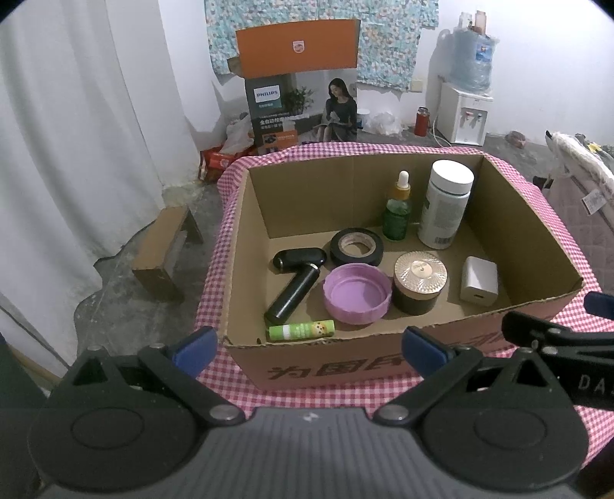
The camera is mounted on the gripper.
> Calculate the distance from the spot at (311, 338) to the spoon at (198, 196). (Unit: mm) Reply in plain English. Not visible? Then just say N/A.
N/A
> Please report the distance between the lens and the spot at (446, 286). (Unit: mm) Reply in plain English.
It's about 317 millimetres away.
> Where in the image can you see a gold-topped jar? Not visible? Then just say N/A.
(420, 280)
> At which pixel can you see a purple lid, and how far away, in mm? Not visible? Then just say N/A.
(356, 293), 320 millimetres
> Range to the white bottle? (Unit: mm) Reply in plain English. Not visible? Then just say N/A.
Close to 303 millimetres.
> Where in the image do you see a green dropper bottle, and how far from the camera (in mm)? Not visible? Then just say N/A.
(398, 209), 335 millimetres
